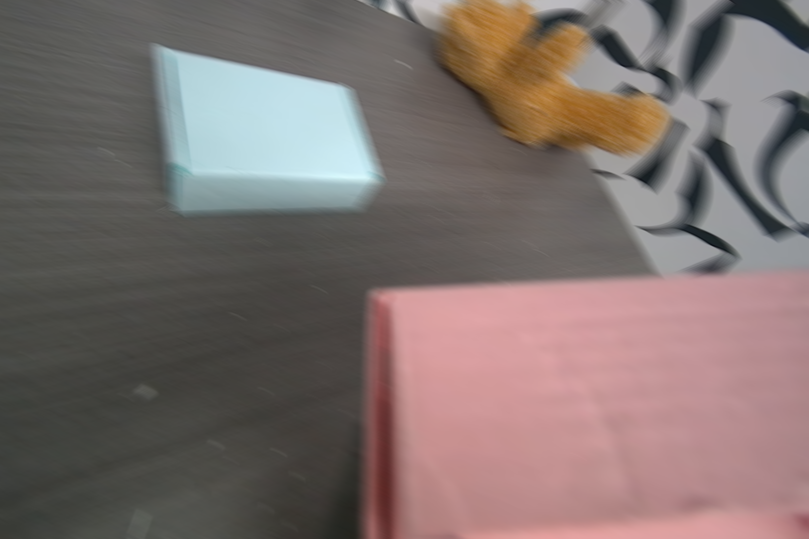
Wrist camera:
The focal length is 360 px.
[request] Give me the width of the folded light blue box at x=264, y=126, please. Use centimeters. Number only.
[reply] 11.1
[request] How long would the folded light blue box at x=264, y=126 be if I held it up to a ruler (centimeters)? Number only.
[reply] 15.6
